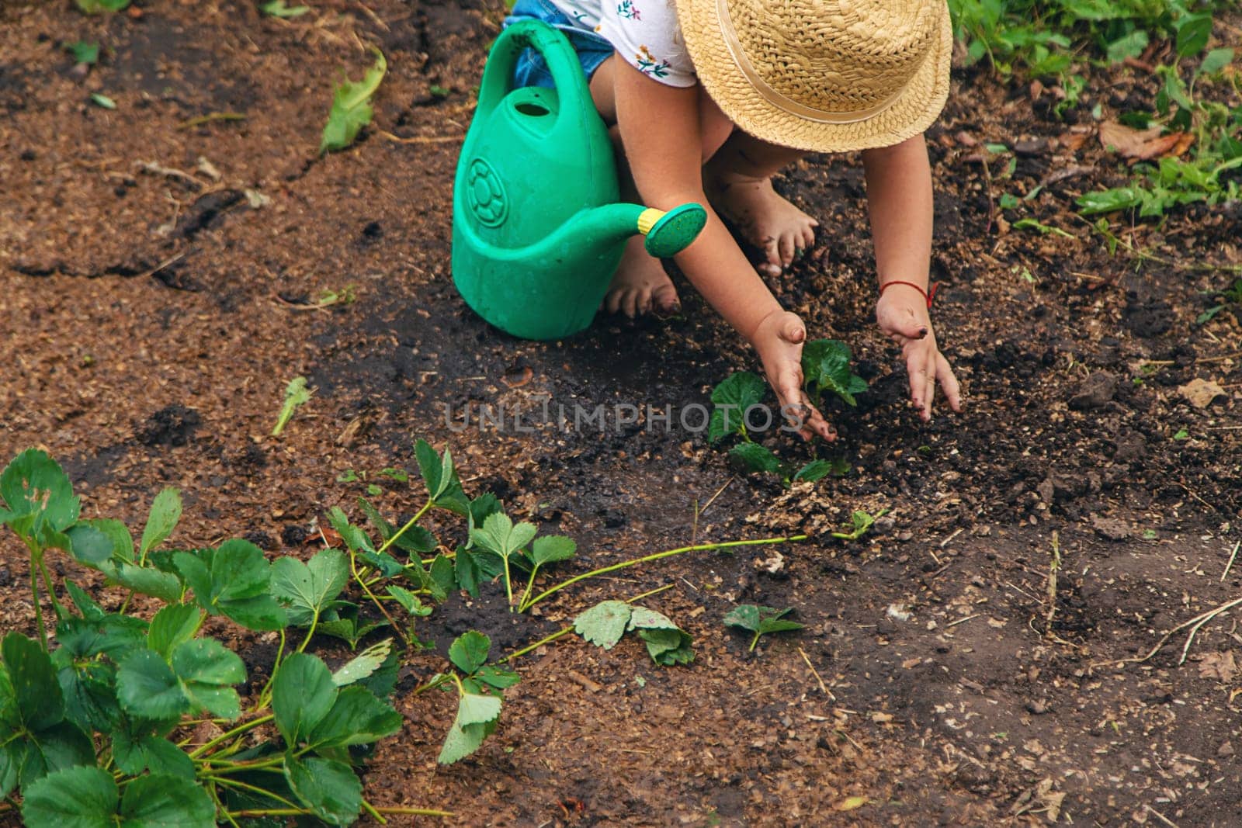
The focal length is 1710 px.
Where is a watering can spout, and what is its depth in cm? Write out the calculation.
Pixel: (630, 223)
Edge pixels: (553, 233), (705, 223)
Apparent span = √((705 - 553)² + (233 - 223)²) = 152 px
Real span ≈ 12.8 cm
Depth = focal length · real span / apparent span = 1710 · 12.8 / 152 = 144.0 cm
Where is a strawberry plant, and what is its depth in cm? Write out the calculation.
Pixel: (753, 397)
Edge pixels: (730, 449), (850, 358)
Apparent span = √((850 - 730)² + (449 - 358)²) = 151 px
Real span ≈ 12.9 cm
Depth = focal length · real span / apparent span = 1710 · 12.9 / 151 = 146.1 cm
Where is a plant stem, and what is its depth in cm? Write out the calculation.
Pixel: (666, 555)
Edge pixels: (527, 604), (805, 535)
Apparent span = √((805 - 527)² + (604 - 535)²) = 286 px
Real span ≈ 23.1 cm
Depth = focal length · real span / apparent span = 1710 · 23.1 / 286 = 138.1 cm
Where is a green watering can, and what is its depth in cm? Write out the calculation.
Pixel: (546, 199)
Edge pixels: (528, 20), (558, 337)
Apparent span = √((558 - 528)² + (337 - 20)²) = 318 px
Real span ≈ 28.7 cm
Depth = focal length · real span / apparent span = 1710 · 28.7 / 318 = 154.3 cm
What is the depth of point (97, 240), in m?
1.749
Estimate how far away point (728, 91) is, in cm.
138.3
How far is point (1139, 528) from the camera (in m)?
1.392
